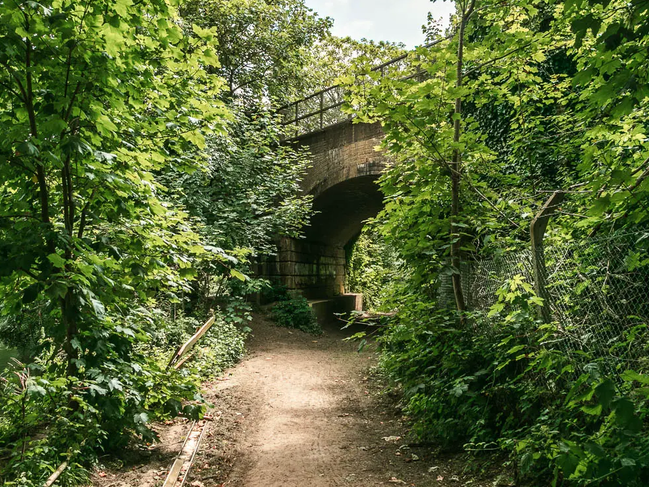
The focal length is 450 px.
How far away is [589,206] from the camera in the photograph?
3721 millimetres

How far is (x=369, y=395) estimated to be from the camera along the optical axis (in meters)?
6.93

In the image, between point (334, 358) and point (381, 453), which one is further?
point (334, 358)

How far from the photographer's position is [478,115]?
26.3 ft

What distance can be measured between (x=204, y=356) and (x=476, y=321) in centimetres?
506

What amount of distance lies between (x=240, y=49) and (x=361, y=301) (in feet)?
40.3

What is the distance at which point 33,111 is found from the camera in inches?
130

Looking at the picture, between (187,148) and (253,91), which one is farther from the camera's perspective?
(253,91)

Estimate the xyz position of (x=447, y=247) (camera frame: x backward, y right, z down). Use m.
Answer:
(-4.97, 1.37, 0.04)

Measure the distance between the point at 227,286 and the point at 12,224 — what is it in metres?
7.69

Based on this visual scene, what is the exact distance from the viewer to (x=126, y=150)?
3638mm

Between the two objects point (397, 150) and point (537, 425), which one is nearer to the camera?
point (537, 425)

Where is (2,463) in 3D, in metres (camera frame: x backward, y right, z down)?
(-3.49, -2.52, 1.73)

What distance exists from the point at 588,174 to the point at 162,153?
13.2 feet

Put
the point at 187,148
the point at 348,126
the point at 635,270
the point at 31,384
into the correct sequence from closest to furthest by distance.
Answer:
the point at 31,384, the point at 635,270, the point at 187,148, the point at 348,126

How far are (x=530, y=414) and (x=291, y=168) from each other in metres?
9.53

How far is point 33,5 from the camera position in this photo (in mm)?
2690

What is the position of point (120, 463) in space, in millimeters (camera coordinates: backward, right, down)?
(-4057, -1854, 2003)

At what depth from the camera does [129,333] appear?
11.9 ft

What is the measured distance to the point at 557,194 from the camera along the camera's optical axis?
364 centimetres

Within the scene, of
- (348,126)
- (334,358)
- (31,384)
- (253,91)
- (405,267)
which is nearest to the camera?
(31,384)

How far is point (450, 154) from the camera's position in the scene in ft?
15.3

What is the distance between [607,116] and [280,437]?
4480 millimetres
